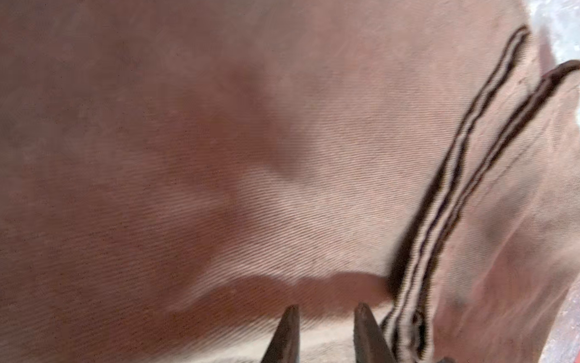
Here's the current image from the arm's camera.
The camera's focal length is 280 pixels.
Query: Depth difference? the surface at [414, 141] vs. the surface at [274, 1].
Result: Approximately 1.4 in.
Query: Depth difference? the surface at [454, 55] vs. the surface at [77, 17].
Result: Approximately 2.1 in.
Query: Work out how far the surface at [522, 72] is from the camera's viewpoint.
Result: 6.0 in from the camera.
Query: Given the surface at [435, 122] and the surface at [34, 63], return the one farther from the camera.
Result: Probably the surface at [435, 122].
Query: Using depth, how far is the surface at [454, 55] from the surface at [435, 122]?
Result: Straight line: 1.4 in.
